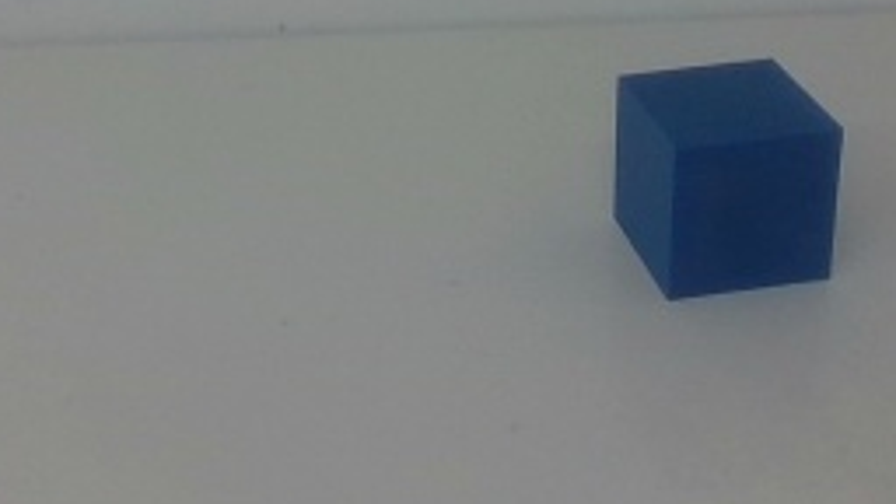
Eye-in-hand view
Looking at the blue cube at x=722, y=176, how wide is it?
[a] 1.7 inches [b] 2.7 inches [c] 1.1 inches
[b]
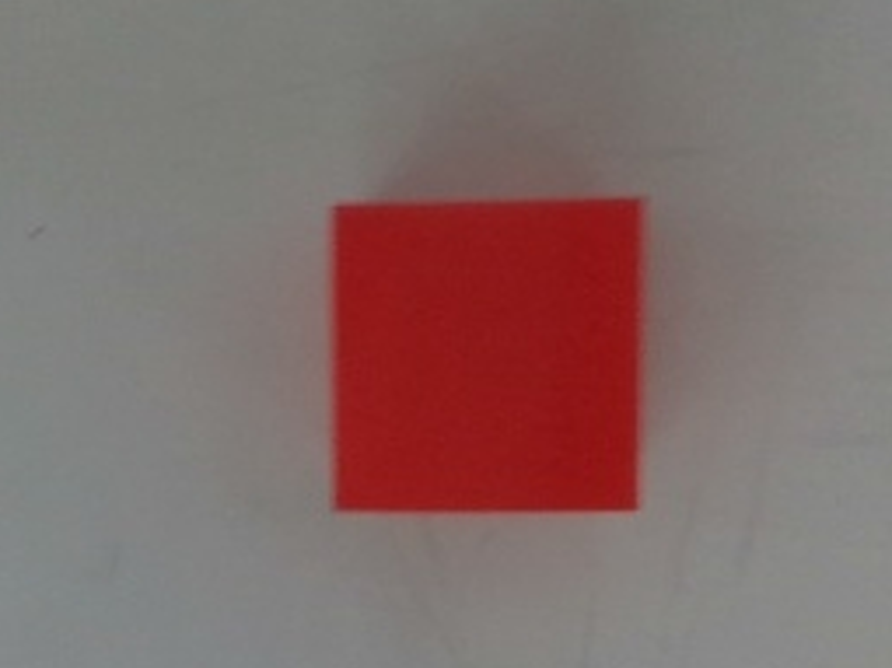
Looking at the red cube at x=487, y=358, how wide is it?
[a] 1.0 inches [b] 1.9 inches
[b]
